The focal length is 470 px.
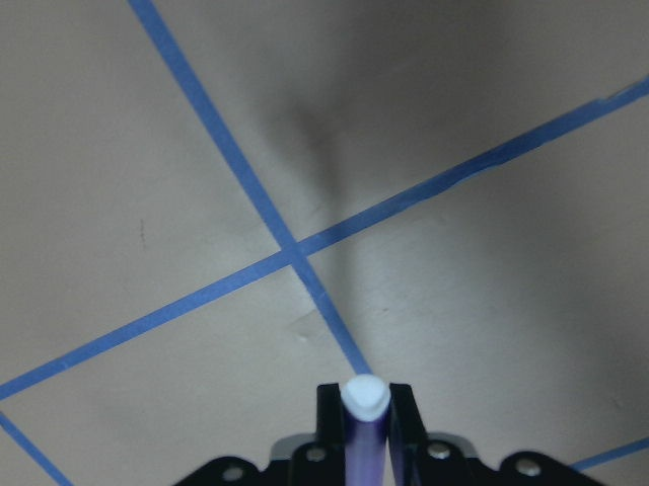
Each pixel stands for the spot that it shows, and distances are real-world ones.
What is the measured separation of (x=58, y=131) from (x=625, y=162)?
0.978ft

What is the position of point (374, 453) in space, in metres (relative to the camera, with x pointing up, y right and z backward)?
(-0.058, 0.013, -0.132)

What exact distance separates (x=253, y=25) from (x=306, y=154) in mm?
66

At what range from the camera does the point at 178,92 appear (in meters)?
0.237

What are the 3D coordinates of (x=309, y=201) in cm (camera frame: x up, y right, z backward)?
(2.4, -1.0, -25.9)

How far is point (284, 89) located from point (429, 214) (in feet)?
0.335

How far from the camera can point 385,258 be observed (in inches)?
10.71

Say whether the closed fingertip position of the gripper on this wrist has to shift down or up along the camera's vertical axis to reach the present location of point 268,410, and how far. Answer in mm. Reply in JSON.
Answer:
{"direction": "down", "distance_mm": 55}

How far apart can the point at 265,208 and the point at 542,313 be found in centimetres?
17.7

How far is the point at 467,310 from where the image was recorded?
28.4cm

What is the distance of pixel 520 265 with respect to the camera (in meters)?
0.272

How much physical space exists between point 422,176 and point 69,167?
0.624ft

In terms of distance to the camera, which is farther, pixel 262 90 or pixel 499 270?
pixel 499 270

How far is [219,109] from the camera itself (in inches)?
9.45

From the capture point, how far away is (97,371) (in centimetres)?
30.8

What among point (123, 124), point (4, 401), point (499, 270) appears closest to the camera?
point (123, 124)

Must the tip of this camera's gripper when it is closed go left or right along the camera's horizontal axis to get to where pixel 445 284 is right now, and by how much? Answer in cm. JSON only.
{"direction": "right", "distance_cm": 5.8}

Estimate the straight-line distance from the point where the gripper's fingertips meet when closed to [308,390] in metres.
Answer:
0.157

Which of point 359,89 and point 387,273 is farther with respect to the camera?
point 387,273

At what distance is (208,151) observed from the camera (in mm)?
249

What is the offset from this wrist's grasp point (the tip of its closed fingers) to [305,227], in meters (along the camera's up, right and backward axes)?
(0.067, -0.025, -0.105)

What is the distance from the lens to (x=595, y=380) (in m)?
0.304

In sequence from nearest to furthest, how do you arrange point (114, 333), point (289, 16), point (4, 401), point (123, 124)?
point (289, 16)
point (123, 124)
point (114, 333)
point (4, 401)

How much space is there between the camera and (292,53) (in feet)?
0.749

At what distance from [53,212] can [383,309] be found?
0.650 ft

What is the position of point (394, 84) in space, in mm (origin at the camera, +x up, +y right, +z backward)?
(80, 34, -234)

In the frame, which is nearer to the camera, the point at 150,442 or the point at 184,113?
the point at 184,113
